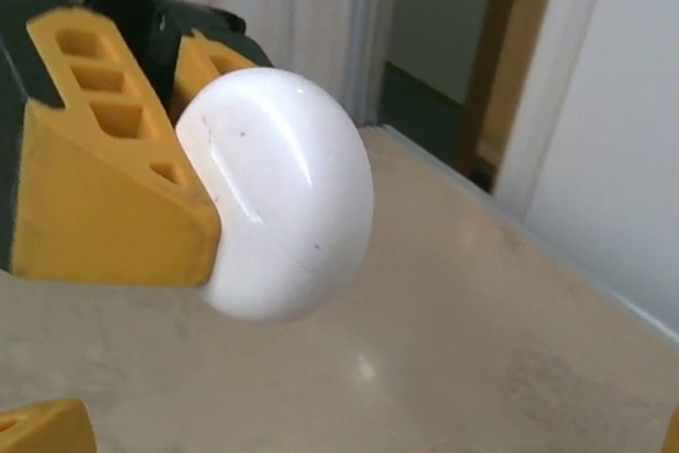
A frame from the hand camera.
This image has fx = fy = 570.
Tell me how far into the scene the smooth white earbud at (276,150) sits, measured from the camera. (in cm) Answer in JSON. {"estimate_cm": 9.7}
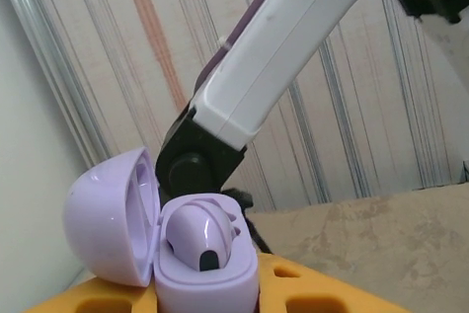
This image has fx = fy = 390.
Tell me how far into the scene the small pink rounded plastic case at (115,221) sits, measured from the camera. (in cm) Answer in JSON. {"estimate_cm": 6.7}
